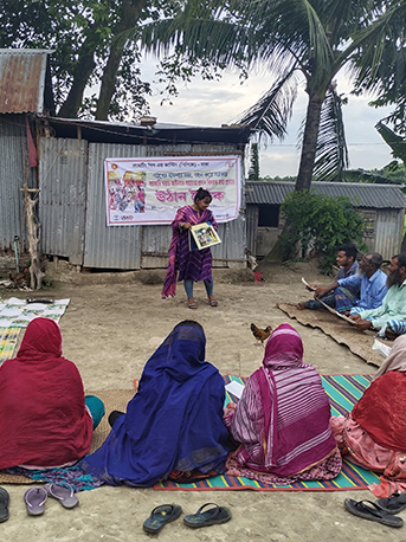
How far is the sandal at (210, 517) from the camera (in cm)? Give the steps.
Edge pixels: (183, 519), (230, 510)
Real span ≈ 24.2 cm
Apparent span = √((230 - 183)² + (519 - 510)²) = 48 px
Focal length ≈ 520 px
Distance = focal length × real span / apparent span = 520 × 24.2 / 48 = 262.2 cm
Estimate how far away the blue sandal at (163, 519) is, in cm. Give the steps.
Edge pixels: (144, 531), (178, 505)
Real span ≈ 21.9 cm
Apparent span = √((178 - 144)² + (531 - 505)²) = 43 px
Distance = focal length × real span / apparent span = 520 × 21.9 / 43 = 264.8 cm
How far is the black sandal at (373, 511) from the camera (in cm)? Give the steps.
Edge pixels: (344, 502), (403, 521)
Real span ≈ 31.9 cm
Apparent span = √((403 - 344)² + (521 - 502)²) = 62 px
Distance = focal length × real span / apparent span = 520 × 31.9 / 62 = 267.5 cm
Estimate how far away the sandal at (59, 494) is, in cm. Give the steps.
Edge pixels: (47, 483), (76, 507)
Real span ≈ 20.1 cm
Apparent span = √((76 - 47)² + (507 - 483)²) = 38 px
Distance = focal length × real span / apparent span = 520 × 20.1 / 38 = 275.1 cm
